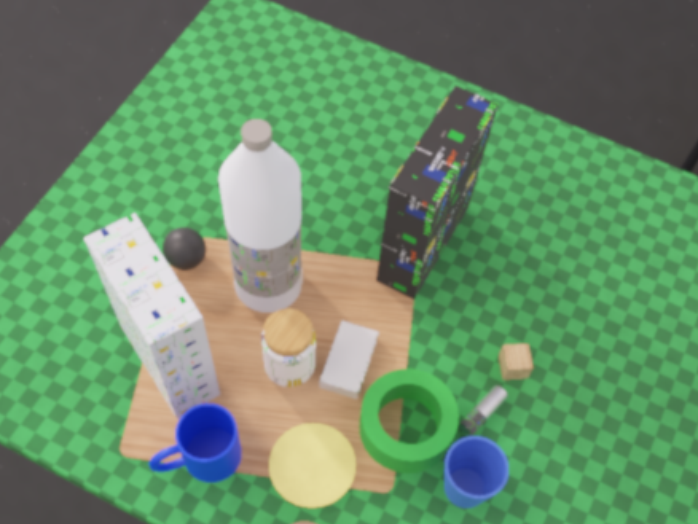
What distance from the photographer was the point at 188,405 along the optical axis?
3.374ft

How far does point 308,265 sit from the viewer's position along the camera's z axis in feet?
3.806

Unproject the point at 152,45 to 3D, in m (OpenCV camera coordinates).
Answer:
(-0.534, -0.587, 2.376)

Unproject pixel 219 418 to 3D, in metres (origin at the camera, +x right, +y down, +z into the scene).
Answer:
(-0.151, 0.181, 0.997)

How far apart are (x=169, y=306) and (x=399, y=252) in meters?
0.310

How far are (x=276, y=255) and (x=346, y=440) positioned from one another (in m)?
0.238

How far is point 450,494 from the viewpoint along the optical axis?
0.979 meters

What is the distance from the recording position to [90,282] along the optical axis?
1134 mm

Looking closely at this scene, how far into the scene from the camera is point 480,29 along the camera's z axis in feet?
8.082

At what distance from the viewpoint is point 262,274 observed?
103.7 centimetres

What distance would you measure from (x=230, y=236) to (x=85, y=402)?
0.905ft

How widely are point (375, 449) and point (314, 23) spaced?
0.724 meters

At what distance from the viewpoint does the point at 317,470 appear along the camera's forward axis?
1.011m

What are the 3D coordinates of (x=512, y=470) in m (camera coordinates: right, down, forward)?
(0.197, 0.251, 1.026)

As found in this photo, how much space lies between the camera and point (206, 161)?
1.243 m

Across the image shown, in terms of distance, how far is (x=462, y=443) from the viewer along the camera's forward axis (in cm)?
96.3
